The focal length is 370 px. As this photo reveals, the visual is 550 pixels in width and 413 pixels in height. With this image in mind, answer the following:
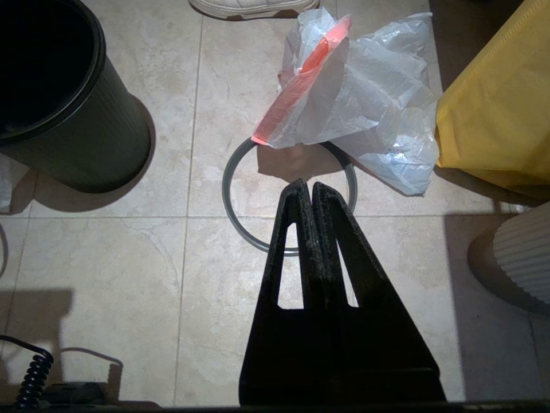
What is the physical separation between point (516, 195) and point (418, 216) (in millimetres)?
198

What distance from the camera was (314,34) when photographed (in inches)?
16.55

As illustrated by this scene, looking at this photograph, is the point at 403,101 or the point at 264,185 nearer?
the point at 403,101

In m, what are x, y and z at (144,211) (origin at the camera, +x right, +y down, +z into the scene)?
(-0.249, 0.011, 0.709)

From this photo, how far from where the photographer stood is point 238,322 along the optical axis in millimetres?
646

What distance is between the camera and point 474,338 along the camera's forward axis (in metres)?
0.62

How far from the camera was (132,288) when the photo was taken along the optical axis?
2.197ft

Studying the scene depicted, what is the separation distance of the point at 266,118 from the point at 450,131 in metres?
0.34

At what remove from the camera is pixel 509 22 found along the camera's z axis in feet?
1.67

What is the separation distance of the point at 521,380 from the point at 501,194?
0.33 meters

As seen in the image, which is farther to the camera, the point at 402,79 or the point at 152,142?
the point at 152,142

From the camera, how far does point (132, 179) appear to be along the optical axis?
726mm

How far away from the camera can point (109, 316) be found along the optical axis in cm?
65.7

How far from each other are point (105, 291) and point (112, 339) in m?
0.09

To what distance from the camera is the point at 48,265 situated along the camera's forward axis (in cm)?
68.7

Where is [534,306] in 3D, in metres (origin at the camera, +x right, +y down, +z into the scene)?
(0.434, 0.167, 0.600)

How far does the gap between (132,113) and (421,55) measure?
0.52 m

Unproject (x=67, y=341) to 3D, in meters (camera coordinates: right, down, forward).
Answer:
(-0.361, 0.235, 0.647)

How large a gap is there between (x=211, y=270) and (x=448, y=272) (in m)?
0.43

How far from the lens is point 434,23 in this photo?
0.82 metres

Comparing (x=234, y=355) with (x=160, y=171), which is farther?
(x=160, y=171)
